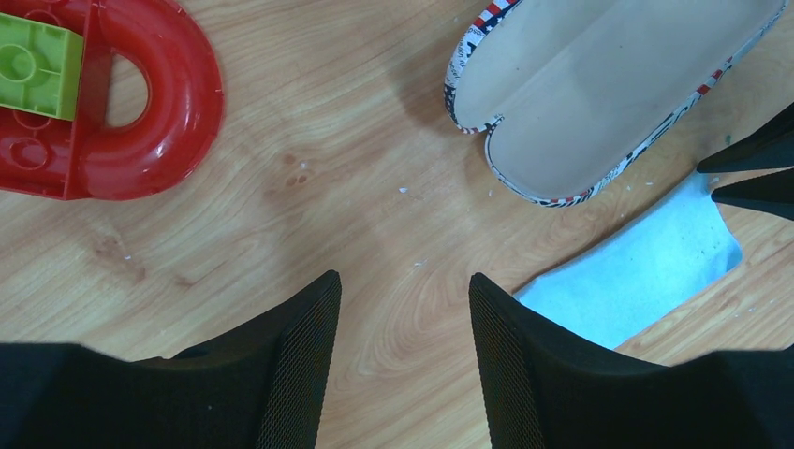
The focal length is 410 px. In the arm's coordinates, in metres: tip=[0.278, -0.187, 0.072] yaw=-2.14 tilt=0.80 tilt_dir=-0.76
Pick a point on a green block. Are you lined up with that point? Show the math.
Green block: at (37, 61)
Where the gripper would land if it went straight down: (380, 252)
Error right in the picture ≈ -0.131 m
Error up in the picture ≈ 0.078 m
Picture right, in the arm's axes = (cos(yaw), sin(yaw)) = (cos(-2.14), sin(-2.14)) = (-0.539, -0.842)
Picture up, in the arm's axes = (-sin(yaw), cos(yaw)) = (0.842, -0.539)
Move = error right × picture right + error up × picture up = -0.131 × (-0.539, -0.842) + 0.078 × (0.842, -0.539) = (0.136, 0.068) m
Goal = tip + move = (0.278, -0.187) + (0.136, 0.068) = (0.414, -0.119) m
Length of the move = √(0.136² + 0.068²) = 0.152 m
Lined up (within 0.02 m)? 0.152 ≥ 0.02, so no
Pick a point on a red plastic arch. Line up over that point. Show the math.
Red plastic arch: at (179, 104)
Where the gripper would land if it went straight down: (380, 252)
Error right in the picture ≈ -0.089 m
Error up in the picture ≈ 0.068 m
Picture right, in the arm's axes = (cos(yaw), sin(yaw)) = (cos(-2.14), sin(-2.14)) = (-0.539, -0.842)
Picture up, in the arm's axes = (-sin(yaw), cos(yaw)) = (0.842, -0.539)
Move = error right × picture right + error up × picture up = -0.089 × (-0.539, -0.842) + 0.068 × (0.842, -0.539) = (0.105, 0.038) m
Goal = tip + move = (0.278, -0.187) + (0.105, 0.038) = (0.383, -0.149) m
Length of the move = √(0.105² + 0.038²) = 0.112 m
Lined up already (within 0.02 m)? 0.112 ≥ 0.02, so no
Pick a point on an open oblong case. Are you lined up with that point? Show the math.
Open oblong case: at (580, 104)
Where the gripper would land if it went straight down: (380, 252)
Error right in the picture ≈ 0.106 m
Error up in the picture ≈ 0.081 m
Picture right, in the arm's axes = (cos(yaw), sin(yaw)) = (cos(-2.14), sin(-2.14)) = (-0.539, -0.842)
Picture up, in the arm's axes = (-sin(yaw), cos(yaw)) = (0.842, -0.539)
Move = error right × picture right + error up × picture up = 0.106 × (-0.539, -0.842) + 0.081 × (0.842, -0.539) = (0.011, -0.133) m
Goal = tip + move = (0.278, -0.187) + (0.011, -0.133) = (0.289, -0.320) m
Length of the move = √(0.011² + (-0.133)²) = 0.133 m
Lined up (within 0.02 m)? 0.133 ≥ 0.02, so no
